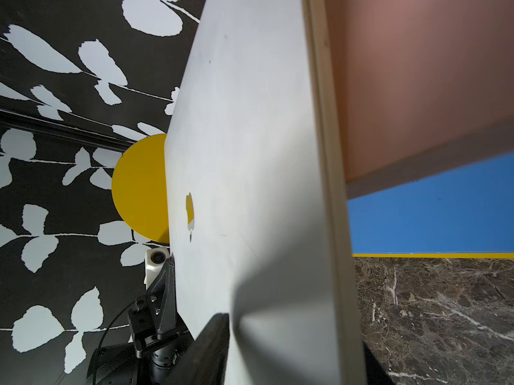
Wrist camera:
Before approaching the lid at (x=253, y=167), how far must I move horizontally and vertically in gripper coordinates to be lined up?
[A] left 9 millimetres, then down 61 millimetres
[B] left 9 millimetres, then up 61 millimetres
[B] left 9 millimetres, then up 61 millimetres
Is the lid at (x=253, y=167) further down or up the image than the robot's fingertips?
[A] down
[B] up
[B] up
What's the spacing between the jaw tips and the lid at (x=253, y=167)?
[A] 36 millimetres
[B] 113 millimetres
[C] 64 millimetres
[C] 64 millimetres
